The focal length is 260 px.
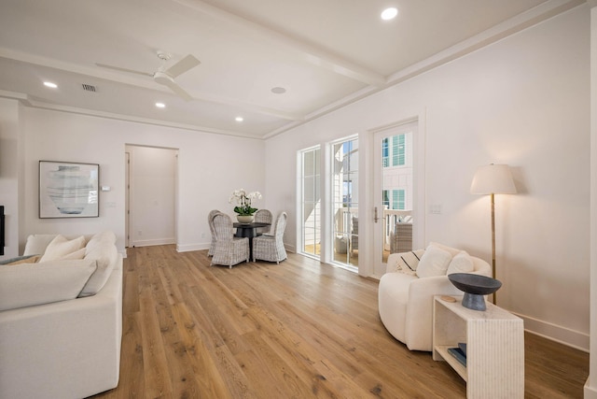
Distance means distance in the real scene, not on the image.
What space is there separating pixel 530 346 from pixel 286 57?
12.1 feet

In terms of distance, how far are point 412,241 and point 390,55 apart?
2369 mm

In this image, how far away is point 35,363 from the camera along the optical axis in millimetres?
1475

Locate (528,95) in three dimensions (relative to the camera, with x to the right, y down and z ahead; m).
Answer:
(2.15, -0.97, 2.39)

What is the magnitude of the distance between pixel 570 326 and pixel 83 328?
371 cm

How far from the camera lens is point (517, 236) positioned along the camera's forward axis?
8.11ft

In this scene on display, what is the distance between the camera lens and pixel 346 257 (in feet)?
15.8

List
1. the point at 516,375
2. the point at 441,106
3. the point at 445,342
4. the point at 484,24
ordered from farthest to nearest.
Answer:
1. the point at 441,106
2. the point at 484,24
3. the point at 445,342
4. the point at 516,375

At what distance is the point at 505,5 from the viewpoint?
2209 mm

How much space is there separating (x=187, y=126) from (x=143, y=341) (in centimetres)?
486

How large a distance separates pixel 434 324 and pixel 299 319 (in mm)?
1270

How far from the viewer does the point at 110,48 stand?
2867mm

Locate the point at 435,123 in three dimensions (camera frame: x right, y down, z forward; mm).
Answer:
(1668, -922, 3117)

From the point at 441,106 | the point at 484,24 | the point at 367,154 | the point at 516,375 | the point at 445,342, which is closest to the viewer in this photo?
the point at 516,375

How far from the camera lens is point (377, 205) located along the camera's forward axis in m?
3.98

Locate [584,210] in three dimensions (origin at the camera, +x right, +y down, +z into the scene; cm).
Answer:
(236, 9, 211)

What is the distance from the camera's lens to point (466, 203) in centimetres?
283

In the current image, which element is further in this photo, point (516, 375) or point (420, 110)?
point (420, 110)

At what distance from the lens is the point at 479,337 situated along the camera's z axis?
5.22 feet

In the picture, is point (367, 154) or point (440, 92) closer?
point (440, 92)

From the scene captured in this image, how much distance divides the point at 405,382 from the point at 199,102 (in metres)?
4.74

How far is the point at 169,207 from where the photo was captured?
711cm
